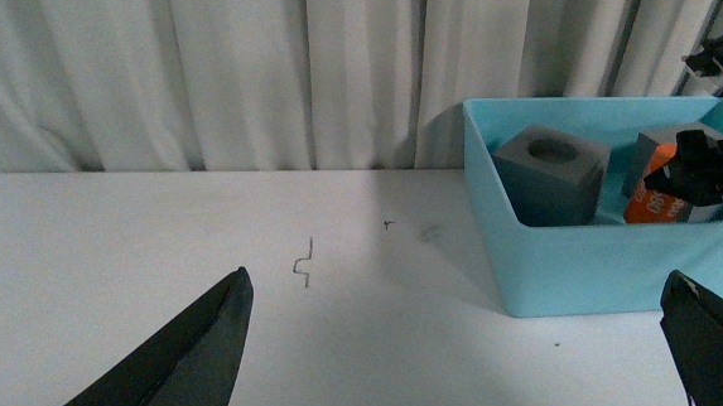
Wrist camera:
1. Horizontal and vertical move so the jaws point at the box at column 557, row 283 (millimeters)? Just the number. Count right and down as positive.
(116, 210)
